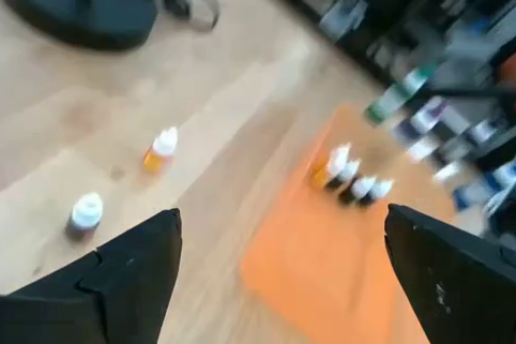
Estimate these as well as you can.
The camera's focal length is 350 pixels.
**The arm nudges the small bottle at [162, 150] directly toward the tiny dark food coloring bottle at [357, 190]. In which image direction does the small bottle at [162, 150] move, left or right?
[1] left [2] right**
2

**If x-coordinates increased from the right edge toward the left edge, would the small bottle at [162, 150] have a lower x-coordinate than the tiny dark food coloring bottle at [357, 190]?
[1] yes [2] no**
2

